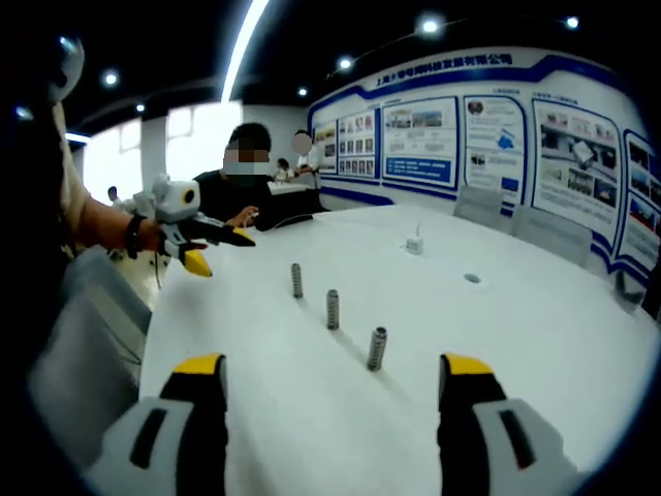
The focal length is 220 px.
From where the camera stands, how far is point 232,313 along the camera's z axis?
0.30m

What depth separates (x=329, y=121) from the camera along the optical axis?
140.25 inches

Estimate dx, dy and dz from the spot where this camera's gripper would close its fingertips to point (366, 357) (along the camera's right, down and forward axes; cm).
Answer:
(3.4, 5.7, 10.7)

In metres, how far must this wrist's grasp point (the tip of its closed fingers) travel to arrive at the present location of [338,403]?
0.10

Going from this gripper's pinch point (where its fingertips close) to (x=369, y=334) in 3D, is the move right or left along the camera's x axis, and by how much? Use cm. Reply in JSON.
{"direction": "right", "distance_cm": 4.3}

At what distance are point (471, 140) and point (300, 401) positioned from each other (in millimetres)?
2368

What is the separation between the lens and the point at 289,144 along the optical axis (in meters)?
4.35

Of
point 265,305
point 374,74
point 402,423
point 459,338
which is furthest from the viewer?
point 374,74

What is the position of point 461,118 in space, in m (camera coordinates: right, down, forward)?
(1.296, -1.398, 1.595)

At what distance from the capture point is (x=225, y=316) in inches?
11.53

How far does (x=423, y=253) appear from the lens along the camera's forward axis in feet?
1.70

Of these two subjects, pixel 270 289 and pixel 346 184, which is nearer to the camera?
pixel 270 289

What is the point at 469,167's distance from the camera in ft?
5.68

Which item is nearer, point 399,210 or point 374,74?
point 399,210

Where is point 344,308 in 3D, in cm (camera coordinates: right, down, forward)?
(1.6, 8.0, 32.1)

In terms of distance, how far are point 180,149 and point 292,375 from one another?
4.92m

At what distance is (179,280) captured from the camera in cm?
38.3

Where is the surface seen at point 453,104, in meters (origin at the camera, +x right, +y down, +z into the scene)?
(1.253, -1.572, 1.594)

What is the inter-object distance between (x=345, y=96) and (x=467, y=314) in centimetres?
393.4

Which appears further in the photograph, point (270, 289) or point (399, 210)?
point (399, 210)

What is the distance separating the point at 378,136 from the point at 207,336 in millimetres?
3115

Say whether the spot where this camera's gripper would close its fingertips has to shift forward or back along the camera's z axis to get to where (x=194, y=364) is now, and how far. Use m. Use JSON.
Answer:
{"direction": "back", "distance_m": 0.038}

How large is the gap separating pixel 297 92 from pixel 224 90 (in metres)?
1.78

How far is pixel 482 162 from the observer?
1.58m

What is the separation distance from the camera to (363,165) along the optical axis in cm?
314.0

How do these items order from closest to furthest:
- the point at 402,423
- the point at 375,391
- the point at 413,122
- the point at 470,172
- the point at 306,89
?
the point at 402,423, the point at 375,391, the point at 470,172, the point at 413,122, the point at 306,89

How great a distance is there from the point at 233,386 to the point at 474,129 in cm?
242.2
